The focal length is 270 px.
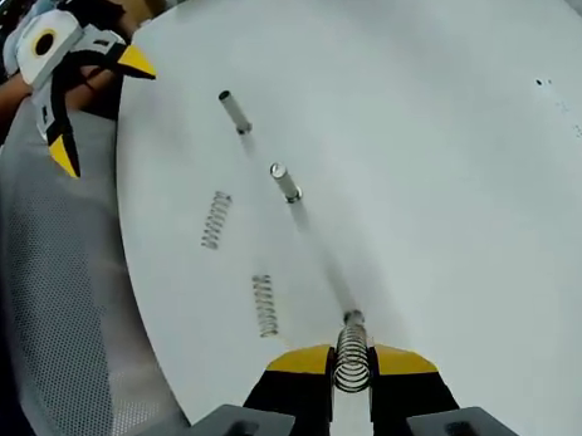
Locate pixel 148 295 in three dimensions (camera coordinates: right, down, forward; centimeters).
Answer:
(-15.5, 7.9, 24.6)

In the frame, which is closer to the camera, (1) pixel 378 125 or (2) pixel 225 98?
(2) pixel 225 98

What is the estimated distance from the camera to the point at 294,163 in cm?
24.6

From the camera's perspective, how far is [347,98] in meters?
0.25

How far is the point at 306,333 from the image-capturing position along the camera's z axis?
0.683ft

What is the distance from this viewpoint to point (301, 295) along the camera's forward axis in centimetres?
21.7

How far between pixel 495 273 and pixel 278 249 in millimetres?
201

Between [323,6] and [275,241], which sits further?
[323,6]

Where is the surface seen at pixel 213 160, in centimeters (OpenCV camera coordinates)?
(-8.3, -6.0, 26.6)

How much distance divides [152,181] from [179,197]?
50 mm

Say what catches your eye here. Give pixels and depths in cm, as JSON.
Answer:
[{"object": "spring", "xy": [353, 356], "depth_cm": 10.5}]

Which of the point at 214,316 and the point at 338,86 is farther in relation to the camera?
the point at 338,86

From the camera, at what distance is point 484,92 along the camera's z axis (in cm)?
22.8

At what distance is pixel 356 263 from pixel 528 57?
0.42m

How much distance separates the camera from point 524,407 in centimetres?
13.7

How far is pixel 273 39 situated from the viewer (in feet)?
0.98

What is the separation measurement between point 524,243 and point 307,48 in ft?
1.09

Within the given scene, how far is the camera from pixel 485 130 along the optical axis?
217 mm
